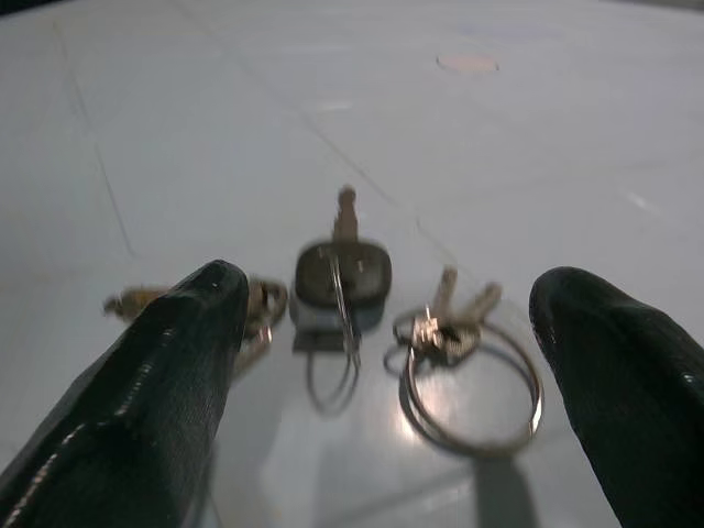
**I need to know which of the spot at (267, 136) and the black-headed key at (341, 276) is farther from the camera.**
I'd go with the spot at (267, 136).

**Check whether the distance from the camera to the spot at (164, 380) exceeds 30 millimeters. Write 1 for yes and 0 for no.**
1

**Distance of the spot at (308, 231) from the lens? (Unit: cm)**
Roughly 18 centimeters from the viewpoint.

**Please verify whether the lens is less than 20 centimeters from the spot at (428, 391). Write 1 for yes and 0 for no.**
1

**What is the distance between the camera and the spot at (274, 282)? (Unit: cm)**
It's 16 centimeters away.

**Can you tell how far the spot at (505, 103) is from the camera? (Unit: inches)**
About 11 inches from the camera.

